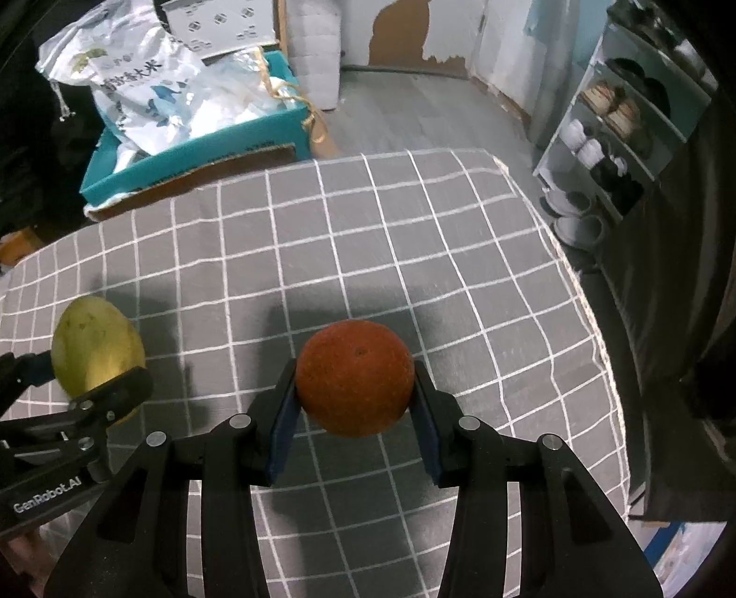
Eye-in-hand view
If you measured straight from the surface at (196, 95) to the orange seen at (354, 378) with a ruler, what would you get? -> 427 millimeters
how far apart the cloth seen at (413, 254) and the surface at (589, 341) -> 147 millimeters
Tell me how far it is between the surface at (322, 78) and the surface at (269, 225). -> 909 millimeters
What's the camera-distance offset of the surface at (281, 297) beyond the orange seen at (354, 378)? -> 100 millimeters
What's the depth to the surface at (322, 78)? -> 773 millimeters
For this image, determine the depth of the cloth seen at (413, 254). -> 204 millimeters
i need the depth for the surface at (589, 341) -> 161 millimeters
